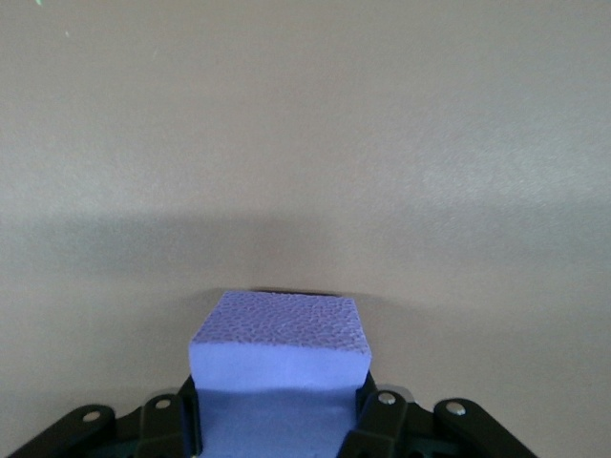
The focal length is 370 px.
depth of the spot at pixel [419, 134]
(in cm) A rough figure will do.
Roughly 18 centimeters from the viewpoint.
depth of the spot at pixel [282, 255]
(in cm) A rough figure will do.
Roughly 19 centimeters from the viewpoint.
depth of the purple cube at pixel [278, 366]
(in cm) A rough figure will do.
Roughly 12 centimeters from the viewpoint.
